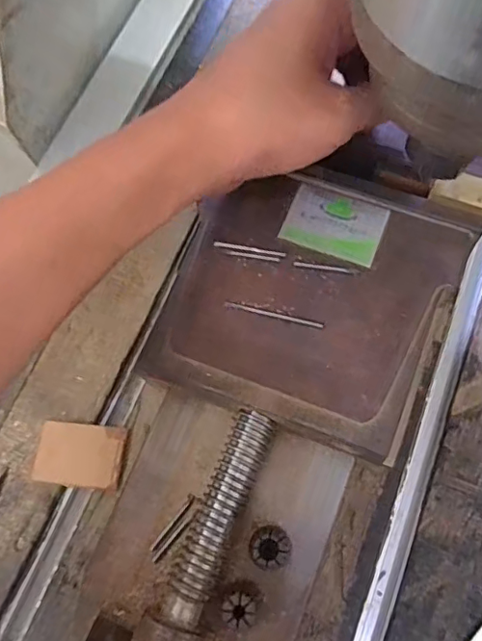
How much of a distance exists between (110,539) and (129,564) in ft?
0.052

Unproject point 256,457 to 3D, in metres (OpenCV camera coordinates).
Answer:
(0.008, 0.067, 0.259)

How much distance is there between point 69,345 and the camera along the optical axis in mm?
379

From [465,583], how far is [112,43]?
19.68 inches

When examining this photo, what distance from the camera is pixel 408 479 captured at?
33.5 cm

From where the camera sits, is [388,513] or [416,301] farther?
[388,513]

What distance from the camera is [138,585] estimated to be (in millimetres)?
261

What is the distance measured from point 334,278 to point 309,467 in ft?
0.321

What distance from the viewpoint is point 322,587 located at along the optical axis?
1.022 ft

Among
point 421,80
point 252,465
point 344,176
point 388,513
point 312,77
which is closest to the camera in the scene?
point 421,80

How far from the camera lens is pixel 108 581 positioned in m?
0.264

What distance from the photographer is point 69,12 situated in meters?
0.435

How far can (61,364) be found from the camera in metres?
0.373

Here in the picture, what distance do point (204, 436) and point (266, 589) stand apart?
8.1 cm

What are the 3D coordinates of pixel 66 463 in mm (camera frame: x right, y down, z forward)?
(-110, 92, 349)

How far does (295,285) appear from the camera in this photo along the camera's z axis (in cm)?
26.8

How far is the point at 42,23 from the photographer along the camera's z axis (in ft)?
1.363

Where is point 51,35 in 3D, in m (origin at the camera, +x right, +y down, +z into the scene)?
(-0.141, -0.215, 0.427)

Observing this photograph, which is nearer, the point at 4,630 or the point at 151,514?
the point at 151,514

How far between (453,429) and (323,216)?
16.7cm

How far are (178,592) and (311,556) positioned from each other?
67 millimetres

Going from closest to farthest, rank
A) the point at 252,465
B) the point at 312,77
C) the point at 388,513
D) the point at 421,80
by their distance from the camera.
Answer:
the point at 421,80 → the point at 312,77 → the point at 252,465 → the point at 388,513
